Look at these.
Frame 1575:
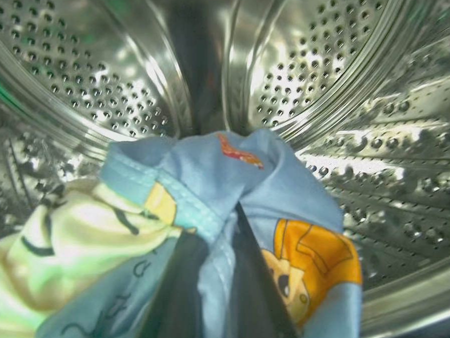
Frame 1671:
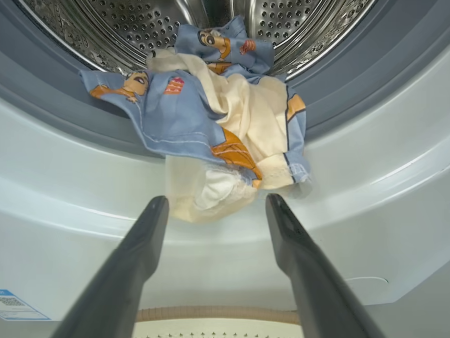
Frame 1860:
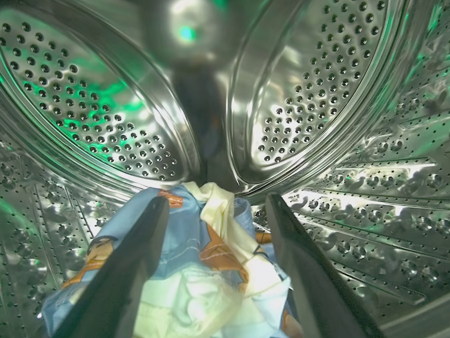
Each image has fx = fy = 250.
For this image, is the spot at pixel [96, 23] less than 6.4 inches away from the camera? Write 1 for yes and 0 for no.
0
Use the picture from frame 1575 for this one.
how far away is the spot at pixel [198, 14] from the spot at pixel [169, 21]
1.3 inches.
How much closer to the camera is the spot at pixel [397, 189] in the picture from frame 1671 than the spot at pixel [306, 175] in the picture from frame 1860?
6.8 inches.
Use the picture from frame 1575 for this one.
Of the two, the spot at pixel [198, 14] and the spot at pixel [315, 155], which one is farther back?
The spot at pixel [315, 155].
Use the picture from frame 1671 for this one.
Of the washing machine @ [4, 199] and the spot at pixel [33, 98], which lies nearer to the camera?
The spot at pixel [33, 98].
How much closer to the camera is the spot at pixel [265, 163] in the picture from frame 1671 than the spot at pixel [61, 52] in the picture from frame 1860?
4.7 inches.
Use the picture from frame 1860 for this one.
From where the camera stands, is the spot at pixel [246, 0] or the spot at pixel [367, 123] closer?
The spot at pixel [246, 0].
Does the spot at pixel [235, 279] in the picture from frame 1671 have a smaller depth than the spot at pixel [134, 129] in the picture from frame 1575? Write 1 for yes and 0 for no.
1
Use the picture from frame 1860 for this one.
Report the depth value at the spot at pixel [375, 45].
11.2 inches.
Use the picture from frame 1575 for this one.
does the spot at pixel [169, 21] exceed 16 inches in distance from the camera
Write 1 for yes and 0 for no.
0
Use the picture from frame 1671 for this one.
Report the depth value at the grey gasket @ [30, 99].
5.8 inches.
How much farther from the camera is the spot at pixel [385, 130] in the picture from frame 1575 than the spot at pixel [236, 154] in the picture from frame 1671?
4.9 inches.
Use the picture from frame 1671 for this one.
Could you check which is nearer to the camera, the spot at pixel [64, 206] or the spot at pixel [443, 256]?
The spot at pixel [64, 206].
